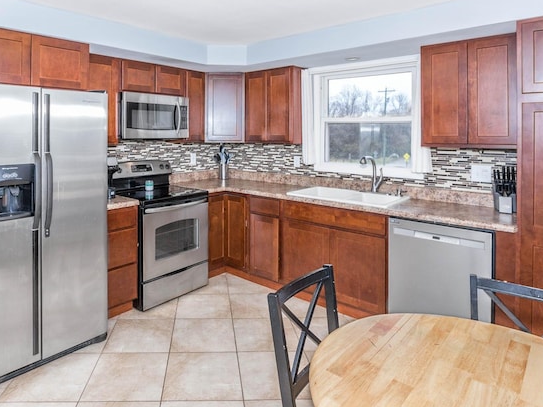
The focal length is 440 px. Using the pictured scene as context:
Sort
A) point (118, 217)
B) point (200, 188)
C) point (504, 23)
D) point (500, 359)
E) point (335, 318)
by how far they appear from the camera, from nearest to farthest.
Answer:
point (500, 359) → point (335, 318) → point (504, 23) → point (118, 217) → point (200, 188)

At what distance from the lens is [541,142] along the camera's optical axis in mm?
2517

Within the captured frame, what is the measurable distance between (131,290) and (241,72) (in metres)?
2.35

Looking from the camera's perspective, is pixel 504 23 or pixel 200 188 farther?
pixel 200 188

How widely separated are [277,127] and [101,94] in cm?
185

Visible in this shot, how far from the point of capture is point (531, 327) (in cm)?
260

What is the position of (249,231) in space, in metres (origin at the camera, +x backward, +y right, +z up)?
(-4.11, -0.21, -0.26)

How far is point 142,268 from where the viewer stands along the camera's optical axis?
3.44 metres

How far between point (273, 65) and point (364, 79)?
0.84m

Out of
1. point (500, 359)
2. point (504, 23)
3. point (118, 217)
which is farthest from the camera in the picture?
point (118, 217)

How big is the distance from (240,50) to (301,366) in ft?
9.14

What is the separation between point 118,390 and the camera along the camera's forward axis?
2.38 meters

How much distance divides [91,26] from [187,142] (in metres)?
1.63

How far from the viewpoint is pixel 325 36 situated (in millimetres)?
3449

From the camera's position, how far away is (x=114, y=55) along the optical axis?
3537 mm

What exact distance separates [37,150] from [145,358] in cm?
141

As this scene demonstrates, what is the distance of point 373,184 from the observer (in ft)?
12.4

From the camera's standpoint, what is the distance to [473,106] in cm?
296

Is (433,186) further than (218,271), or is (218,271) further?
(218,271)

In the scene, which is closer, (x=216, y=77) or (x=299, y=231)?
(x=299, y=231)

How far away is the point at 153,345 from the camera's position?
115 inches

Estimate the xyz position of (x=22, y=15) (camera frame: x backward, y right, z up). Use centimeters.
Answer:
(-274, -155, 117)

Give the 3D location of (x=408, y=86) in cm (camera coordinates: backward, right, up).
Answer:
(-370, 114, 98)
